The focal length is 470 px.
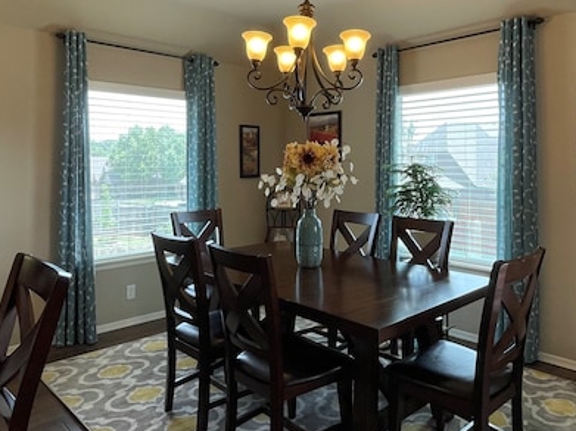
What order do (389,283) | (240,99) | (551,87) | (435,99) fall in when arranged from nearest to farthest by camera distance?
1. (389,283)
2. (551,87)
3. (435,99)
4. (240,99)

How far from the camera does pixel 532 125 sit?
11.0 feet

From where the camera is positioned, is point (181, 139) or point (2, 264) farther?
point (181, 139)

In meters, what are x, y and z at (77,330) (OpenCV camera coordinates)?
(-1.71, 0.91, 4.04)

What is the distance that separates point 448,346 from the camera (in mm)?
2514

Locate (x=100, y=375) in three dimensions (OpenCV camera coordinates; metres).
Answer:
(-1.30, 1.10, 3.48)

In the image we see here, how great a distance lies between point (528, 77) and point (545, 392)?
7.14ft

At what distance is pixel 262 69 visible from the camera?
5252mm

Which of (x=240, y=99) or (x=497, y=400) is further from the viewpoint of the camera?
(x=240, y=99)

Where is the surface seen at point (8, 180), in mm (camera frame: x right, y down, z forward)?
(-2183, -292, 3773)

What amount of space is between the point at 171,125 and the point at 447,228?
2.88m

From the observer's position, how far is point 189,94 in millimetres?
4615

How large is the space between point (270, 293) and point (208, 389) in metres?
0.92

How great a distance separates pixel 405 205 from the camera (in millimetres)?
3930

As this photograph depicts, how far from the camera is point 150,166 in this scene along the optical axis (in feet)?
15.0

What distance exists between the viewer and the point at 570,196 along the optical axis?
3334 mm

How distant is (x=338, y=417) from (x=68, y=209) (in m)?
2.63

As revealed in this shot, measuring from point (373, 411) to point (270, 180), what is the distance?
1.36 metres

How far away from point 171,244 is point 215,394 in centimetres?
112

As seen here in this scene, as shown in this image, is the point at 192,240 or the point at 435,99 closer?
the point at 192,240

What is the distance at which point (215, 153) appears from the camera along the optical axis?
4.77 metres

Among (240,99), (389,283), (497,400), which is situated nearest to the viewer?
(497,400)

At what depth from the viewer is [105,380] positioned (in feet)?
11.2
